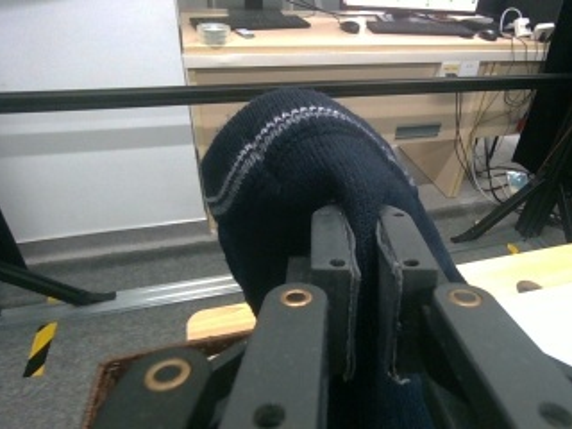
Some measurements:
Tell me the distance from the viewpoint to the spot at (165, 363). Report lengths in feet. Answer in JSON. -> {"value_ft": 0.2}
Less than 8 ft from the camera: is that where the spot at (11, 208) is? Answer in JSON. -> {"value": true}
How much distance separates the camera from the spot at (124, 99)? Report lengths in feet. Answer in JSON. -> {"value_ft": 3.2}
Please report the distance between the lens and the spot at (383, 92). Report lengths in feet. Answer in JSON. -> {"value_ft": 3.6}
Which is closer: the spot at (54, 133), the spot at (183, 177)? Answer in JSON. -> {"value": "spot at (54, 133)"}
